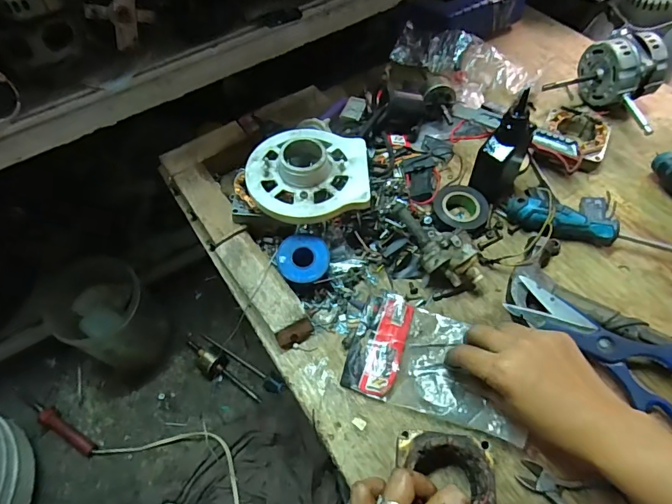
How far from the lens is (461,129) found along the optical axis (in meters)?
0.581

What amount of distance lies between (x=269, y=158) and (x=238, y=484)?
1.601 feet

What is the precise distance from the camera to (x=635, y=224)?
0.492m

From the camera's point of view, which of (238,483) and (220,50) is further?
(238,483)

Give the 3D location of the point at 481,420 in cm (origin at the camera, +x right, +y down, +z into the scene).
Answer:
(12.9, 14.9, 38.6)

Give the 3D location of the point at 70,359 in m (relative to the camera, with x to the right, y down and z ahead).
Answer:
(-0.475, 0.192, 0.783)

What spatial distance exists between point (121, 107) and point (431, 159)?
0.388m

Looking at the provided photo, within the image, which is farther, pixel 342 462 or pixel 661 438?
pixel 342 462

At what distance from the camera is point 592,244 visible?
483mm

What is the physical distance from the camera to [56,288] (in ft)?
2.211

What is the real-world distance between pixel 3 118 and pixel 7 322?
433mm

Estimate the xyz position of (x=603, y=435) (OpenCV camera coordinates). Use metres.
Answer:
(0.187, 0.128, 0.305)

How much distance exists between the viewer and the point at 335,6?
608mm

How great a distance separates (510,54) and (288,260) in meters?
0.491

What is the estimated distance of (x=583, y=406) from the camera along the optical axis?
317 mm

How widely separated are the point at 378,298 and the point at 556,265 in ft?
0.648

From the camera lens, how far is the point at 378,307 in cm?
44.9

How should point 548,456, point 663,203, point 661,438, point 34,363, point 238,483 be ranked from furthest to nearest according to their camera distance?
1. point 34,363
2. point 238,483
3. point 663,203
4. point 548,456
5. point 661,438

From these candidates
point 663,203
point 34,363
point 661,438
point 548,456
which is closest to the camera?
point 661,438

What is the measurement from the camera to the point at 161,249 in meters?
0.801

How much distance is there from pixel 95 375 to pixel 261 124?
54.6 centimetres

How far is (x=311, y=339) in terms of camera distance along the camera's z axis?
1.448 ft

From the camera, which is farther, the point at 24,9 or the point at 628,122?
the point at 628,122
